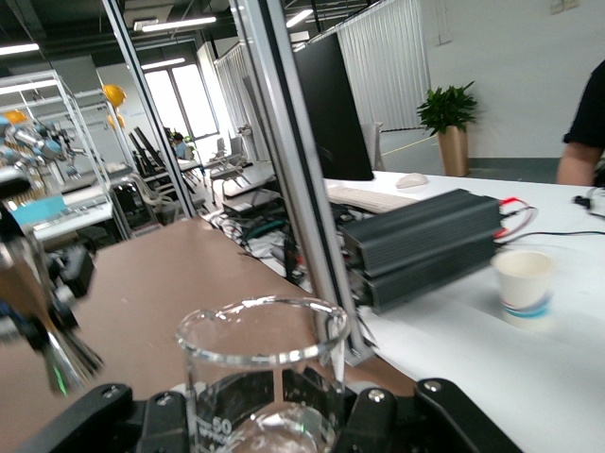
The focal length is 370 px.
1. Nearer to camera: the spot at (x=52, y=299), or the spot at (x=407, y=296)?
spot at (x=52, y=299)
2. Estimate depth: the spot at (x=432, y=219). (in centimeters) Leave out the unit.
58.4
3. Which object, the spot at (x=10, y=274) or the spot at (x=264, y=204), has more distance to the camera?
spot at (x=264, y=204)
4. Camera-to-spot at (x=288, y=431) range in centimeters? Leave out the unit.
9.9
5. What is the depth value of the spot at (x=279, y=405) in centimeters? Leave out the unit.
10.4
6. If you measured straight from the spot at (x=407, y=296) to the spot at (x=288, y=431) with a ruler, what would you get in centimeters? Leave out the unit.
52.4
